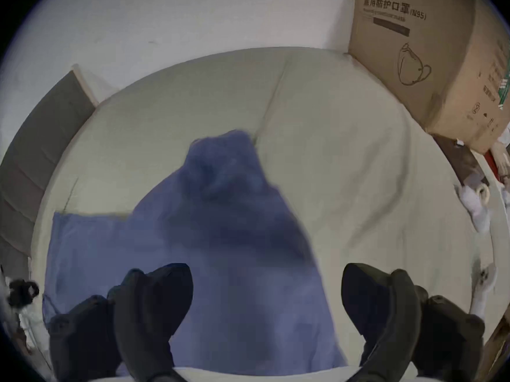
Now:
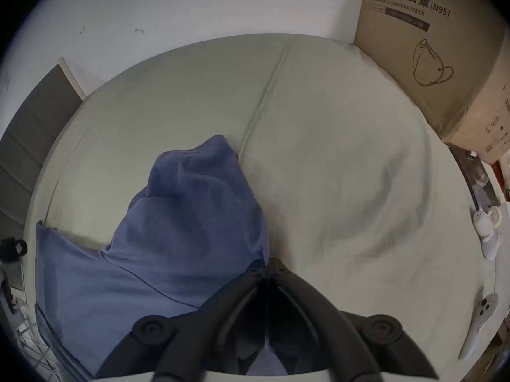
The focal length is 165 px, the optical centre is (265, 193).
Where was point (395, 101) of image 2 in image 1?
[383, 101]
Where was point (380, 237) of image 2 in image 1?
[366, 201]
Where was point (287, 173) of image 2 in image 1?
[291, 155]
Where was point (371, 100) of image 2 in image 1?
[360, 101]
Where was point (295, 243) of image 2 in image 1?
[298, 203]
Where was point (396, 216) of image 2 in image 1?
[379, 187]
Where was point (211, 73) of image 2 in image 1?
[225, 82]
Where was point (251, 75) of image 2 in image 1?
[259, 83]
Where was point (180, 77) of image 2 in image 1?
[196, 84]
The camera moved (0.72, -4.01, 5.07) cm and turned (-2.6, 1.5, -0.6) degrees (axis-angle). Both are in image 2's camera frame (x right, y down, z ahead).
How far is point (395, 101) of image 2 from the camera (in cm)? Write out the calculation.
Same point in image 1: (383, 101)
Lens distortion: too large to triangulate
Depth by eye ~ 23.8 cm
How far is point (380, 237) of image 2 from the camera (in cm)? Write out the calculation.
Same point in image 1: (366, 201)
Lens distortion: too large to triangulate
Depth by eye ~ 13.5 cm
